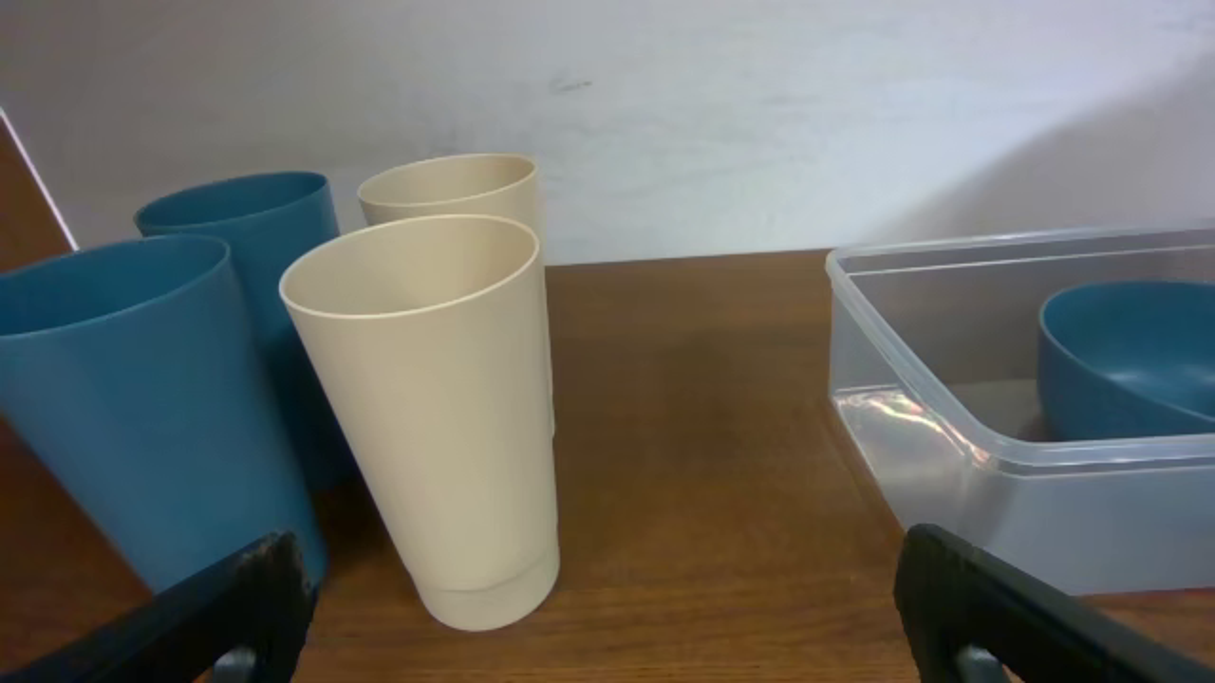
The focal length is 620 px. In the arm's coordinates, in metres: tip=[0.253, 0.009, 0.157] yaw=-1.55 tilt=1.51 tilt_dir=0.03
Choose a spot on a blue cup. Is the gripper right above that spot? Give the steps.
Blue cup: pixel (137, 399)
Going straight down, the gripper lands: below the image
Gap right in the image ≈ -0.165 m
Gap up in the image ≈ 0.105 m
Image right, in the arm's axes = (cos(yaw), sin(yaw)) = (cos(-1.55), sin(-1.55)) = (0.021, -1.000)
Image up, in the arm's axes = (-sin(yaw), cos(yaw)) = (1.000, 0.021)
Move = gap right × image right + gap up × image up = -0.165 × (0.021, -1.000) + 0.105 × (1.000, 0.021) = (0.102, 0.167) m
Target = tip + move = (0.253, 0.009) + (0.102, 0.167) = (0.355, 0.176) m
Length of the move = √(0.102² + 0.167²) = 0.196 m
Lined up (within 0.02 m)? 0.196 ≥ 0.02, so no
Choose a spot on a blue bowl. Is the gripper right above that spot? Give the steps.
Blue bowl: pixel (1124, 331)
Going straight down, the gripper lands: below the image
Gap right in the image ≈ 0.298 m
Gap up in the image ≈ 0.255 m
Image right, in the arm's axes = (cos(yaw), sin(yaw)) = (cos(-1.55), sin(-1.55)) = (0.021, -1.000)
Image up, in the arm's axes = (-sin(yaw), cos(yaw)) = (1.000, 0.021)
Move = gap right × image right + gap up × image up = 0.298 × (0.021, -1.000) + 0.255 × (1.000, 0.021) = (0.261, -0.293) m
Target = tip + move = (0.253, 0.009) + (0.261, -0.293) = (0.514, -0.284) m
Length of the move = √(0.261² + (-0.293)²) = 0.392 m
Lined up (within 0.02 m)? 0.392 ≥ 0.02, so no
